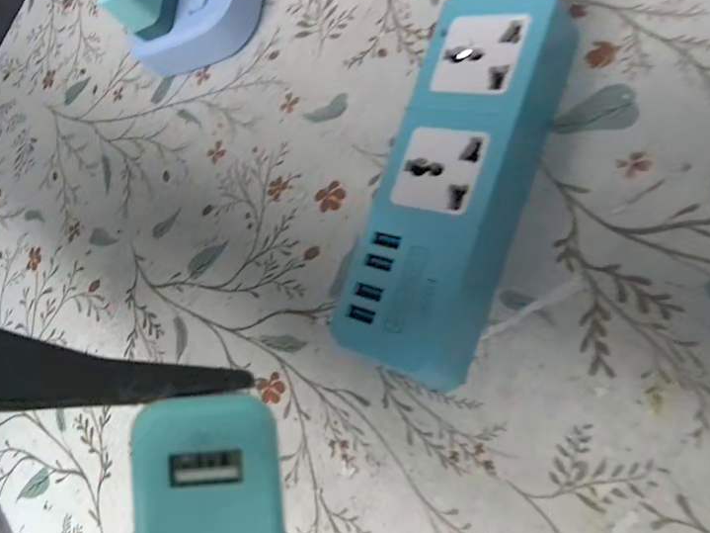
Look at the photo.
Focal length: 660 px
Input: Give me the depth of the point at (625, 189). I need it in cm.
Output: 28.4
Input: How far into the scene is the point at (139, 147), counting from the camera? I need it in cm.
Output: 44.1
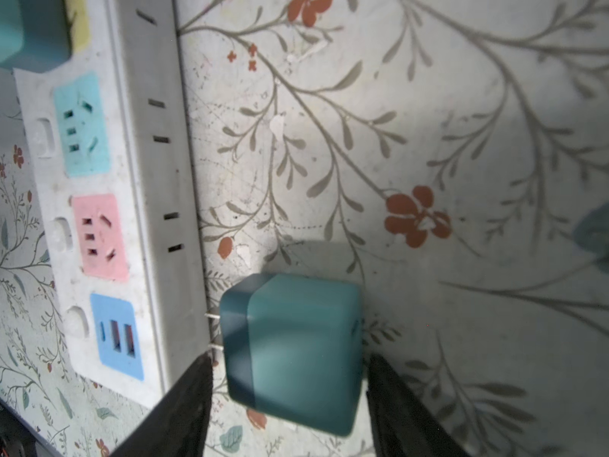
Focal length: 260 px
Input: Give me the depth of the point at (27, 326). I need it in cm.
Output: 23.1
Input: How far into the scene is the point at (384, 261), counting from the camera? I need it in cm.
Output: 9.0
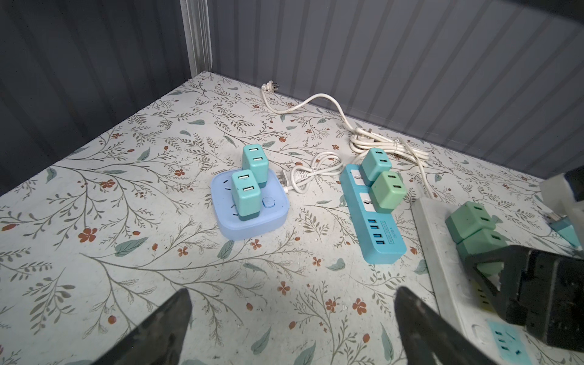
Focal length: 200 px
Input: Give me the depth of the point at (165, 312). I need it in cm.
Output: 7.7
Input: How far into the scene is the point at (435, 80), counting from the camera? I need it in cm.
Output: 48.9
